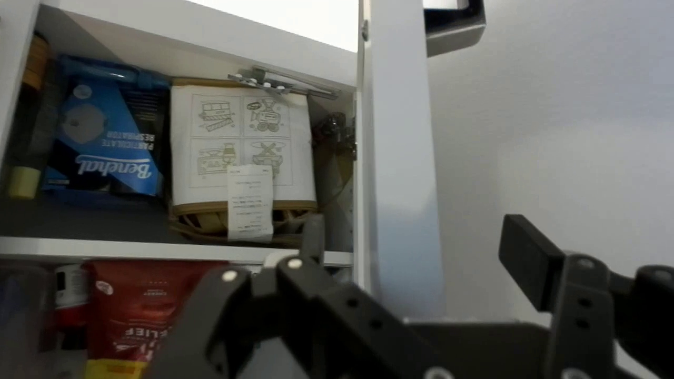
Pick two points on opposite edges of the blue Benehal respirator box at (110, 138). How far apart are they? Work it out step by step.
Real size: about 18.5 cm
Endpoints: (102, 206), (120, 65)
Size in pixels = sqrt((120 - 102)^2 + (206 - 65)^2) = 142 px
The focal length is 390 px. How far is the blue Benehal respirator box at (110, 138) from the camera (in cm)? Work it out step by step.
Depth = focal length * real size / size in pixels = 390 * 18.5 / 142 = 50.8 cm
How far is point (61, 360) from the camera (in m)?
0.46
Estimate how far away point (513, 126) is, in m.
0.44
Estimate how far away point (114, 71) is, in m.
0.50
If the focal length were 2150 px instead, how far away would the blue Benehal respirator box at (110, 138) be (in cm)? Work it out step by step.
Depth = focal length * real size / size in pixels = 2150 * 18.5 / 142 = 280.1 cm
